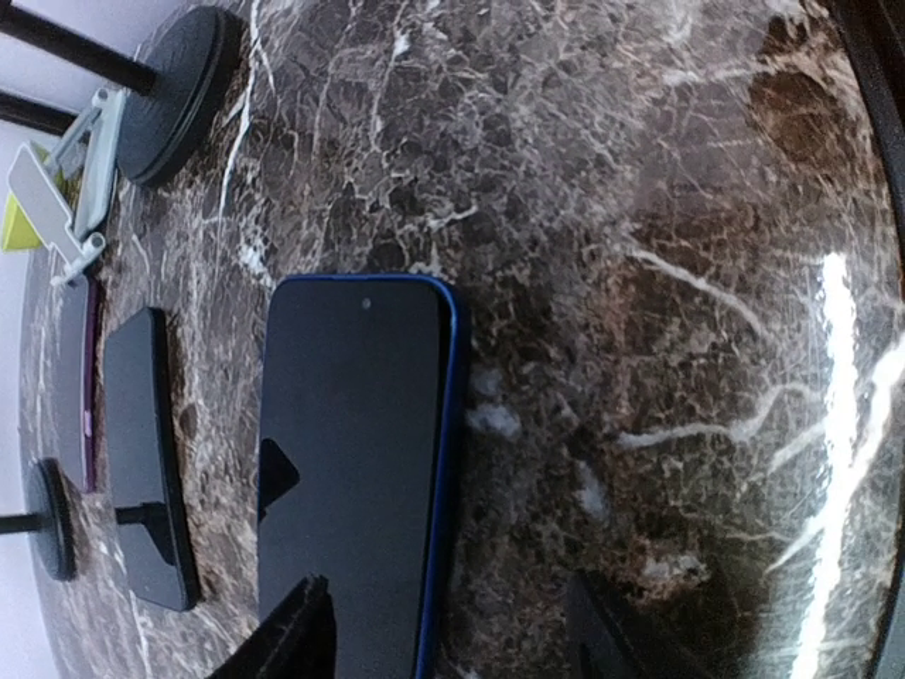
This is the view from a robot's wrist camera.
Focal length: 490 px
State which way the gooseneck stand at <180, 85> must move sideways for it to be horizontally centred in the photo.
right
What 3D move in camera directions (left/right, up/down, forward/back) takes the gooseneck stand at <180, 85> to the position of the black phone at <146, 487>? Measure in millimeters.
9 millimeters left, then 196 millimeters down, then 2 millimeters back
